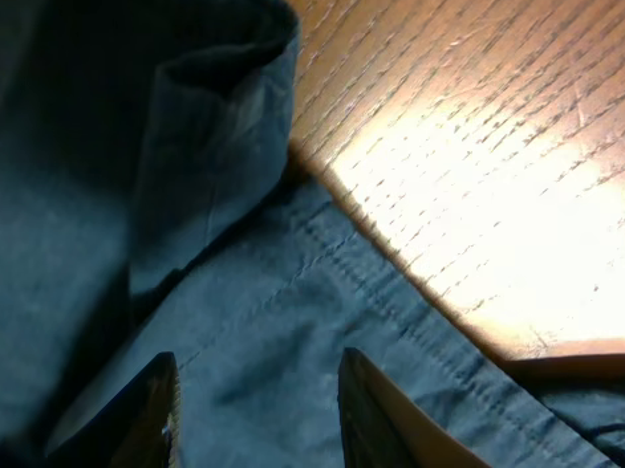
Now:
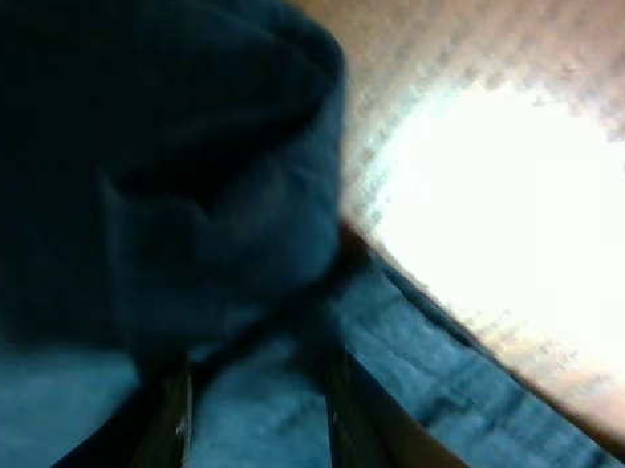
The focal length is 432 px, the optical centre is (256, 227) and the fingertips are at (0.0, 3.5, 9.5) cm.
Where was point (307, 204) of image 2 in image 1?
[270, 124]
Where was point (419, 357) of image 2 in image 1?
[350, 262]
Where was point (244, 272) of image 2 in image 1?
[232, 166]
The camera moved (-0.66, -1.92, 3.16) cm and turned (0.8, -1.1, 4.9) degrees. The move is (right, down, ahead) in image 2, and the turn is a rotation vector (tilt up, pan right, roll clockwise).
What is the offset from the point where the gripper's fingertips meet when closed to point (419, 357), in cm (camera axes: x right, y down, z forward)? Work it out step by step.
In image 1: (350, 262)
Lens distortion: small
Without the rotation = (350, 262) rotated by (-0.8, 1.1, -4.9) degrees = (362, 260)
Parallax in y = 260 − 357 = -97 px
Pixels from centre = 260 − 227 = 33 px
Depth = (focal length × move down − pixels from centre × move ahead) ÷ parallax = (432 × (-1.92) − 33 × 3.16) ÷ (-97) = (-829.44 − 104.28) ÷ (-97) = -933.72 ÷ (-97) = 9.6 cm
Right of the camera = (x − centre x) × depth ÷ focal length = (419 − 256) × 9.6 ÷ 432 = 3.6 cm
Down from the camera = (y − centre y) × depth ÷ focal length = (357 − 227) × 9.6 ÷ 432 = 2.9 cm
From the fingertips = (right, down, depth) − fingertips = (3.6, 2.9, 9.6) − (0.0, 3.5, 9.5) = (3.6, -0.6, 0.1) cm
Between the fingers? maybe
